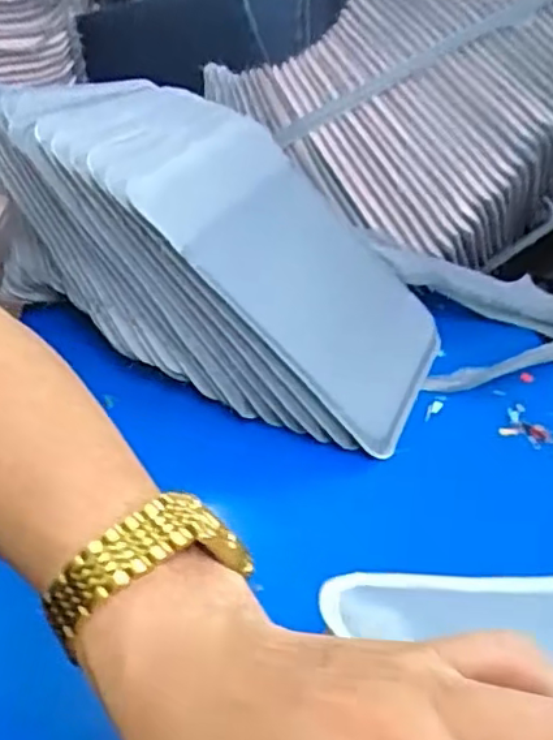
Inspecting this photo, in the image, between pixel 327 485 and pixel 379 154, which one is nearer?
pixel 327 485

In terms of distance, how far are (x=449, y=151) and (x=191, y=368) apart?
402mm

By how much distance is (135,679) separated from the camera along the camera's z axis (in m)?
0.215

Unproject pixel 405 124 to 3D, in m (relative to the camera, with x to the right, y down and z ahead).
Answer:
(0.145, -0.276, 0.845)

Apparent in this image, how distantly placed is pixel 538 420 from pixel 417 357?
0.135m

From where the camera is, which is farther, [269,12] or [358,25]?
[269,12]

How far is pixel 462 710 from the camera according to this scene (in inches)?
7.17

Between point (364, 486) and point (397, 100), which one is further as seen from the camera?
point (397, 100)

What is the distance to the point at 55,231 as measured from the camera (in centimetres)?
69.7

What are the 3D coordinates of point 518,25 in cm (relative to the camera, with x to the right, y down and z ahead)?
(26.9, -38.3, 84.2)

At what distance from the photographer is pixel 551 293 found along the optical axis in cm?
83.7

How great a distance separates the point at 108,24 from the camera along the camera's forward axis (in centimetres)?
107.0

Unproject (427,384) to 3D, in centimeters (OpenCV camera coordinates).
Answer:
(14.6, 1.5, 72.6)

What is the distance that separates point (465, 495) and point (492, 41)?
1.797ft

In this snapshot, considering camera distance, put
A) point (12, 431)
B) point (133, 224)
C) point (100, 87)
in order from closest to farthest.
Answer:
point (12, 431) < point (133, 224) < point (100, 87)

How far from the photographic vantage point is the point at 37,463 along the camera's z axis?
0.913 ft

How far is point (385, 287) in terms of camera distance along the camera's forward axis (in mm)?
780

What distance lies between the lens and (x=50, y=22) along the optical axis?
95.4 cm

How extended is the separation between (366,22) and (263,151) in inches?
11.22

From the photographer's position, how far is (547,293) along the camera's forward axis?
836 millimetres

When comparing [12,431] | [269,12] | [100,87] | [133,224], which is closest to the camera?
[12,431]

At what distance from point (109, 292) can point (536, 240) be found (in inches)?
21.23

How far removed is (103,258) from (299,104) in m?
0.364
